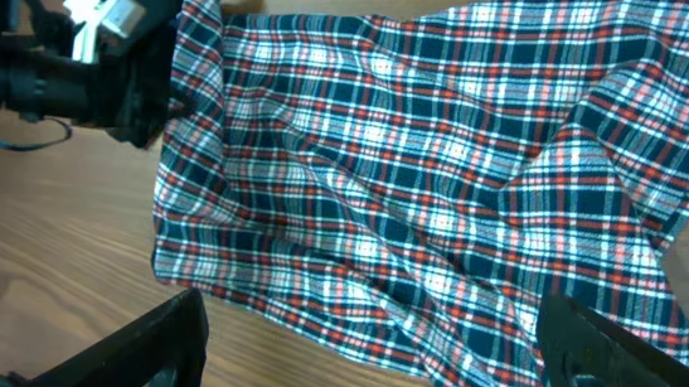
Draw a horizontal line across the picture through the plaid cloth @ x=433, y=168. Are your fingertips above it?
no
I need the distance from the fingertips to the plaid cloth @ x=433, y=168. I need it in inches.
12.1 inches
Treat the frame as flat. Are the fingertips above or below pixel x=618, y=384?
above
